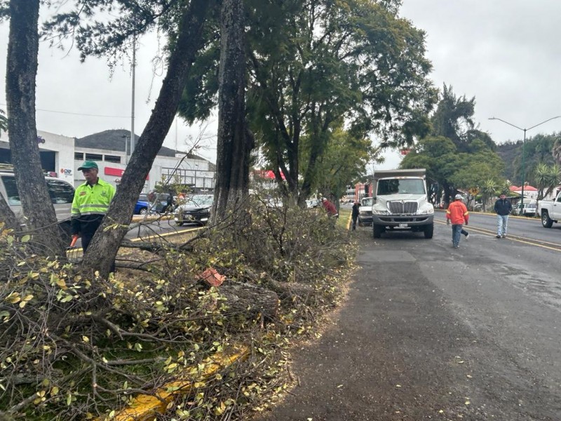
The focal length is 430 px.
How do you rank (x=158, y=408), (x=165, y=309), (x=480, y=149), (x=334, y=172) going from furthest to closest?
(x=480, y=149) → (x=334, y=172) → (x=165, y=309) → (x=158, y=408)

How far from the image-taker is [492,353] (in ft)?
14.8

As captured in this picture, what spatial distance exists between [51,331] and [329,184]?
20915 mm

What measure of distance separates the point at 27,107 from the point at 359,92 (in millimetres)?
10482

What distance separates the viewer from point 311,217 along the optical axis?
381 inches

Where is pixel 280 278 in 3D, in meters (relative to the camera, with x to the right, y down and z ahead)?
(-0.01, 1.03, 6.51)

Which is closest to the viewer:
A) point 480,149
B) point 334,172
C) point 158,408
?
point 158,408

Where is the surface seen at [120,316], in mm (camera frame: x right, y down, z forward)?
(-1500, 992, 4016)

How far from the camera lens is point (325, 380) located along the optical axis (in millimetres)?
3963

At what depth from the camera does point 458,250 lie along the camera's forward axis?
12516mm

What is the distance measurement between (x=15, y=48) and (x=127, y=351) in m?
4.19

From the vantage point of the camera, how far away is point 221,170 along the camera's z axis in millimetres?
8125

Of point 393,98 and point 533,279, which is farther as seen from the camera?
point 393,98

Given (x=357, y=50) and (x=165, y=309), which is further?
(x=357, y=50)

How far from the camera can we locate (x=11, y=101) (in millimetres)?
5355

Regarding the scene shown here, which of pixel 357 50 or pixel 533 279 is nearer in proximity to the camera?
pixel 533 279

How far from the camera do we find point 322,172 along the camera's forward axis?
17734 mm

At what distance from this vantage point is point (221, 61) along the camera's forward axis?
8.24 m

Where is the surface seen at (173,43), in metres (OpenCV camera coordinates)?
(-2.59, -4.03, 10.34)

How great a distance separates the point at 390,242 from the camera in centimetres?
1487

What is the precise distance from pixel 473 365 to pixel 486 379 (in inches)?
12.1

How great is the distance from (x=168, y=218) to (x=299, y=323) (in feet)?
7.17

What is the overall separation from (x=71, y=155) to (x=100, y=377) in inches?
1250
